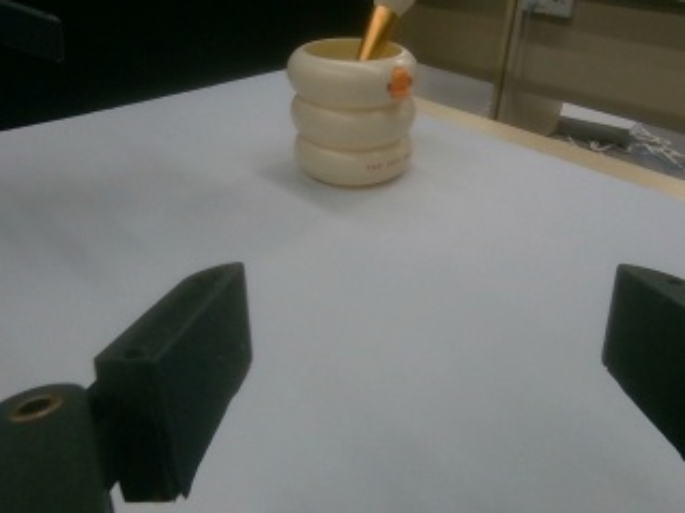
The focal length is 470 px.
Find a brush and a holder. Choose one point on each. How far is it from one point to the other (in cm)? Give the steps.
Brush: at (383, 26), depth ≈ 36.7 cm
Holder: at (355, 112), depth ≈ 35.1 cm
Gap in the image plane ≈ 7.6 cm
Depth gap = 36.7 - 35.1 = 1.6 cm
Total distance = √(gap in the image plane² + depth gap²) = √(7.6² + 1.6²) = 7.8 cm
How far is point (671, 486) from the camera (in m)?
0.191
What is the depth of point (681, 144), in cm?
221.9
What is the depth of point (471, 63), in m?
1.842
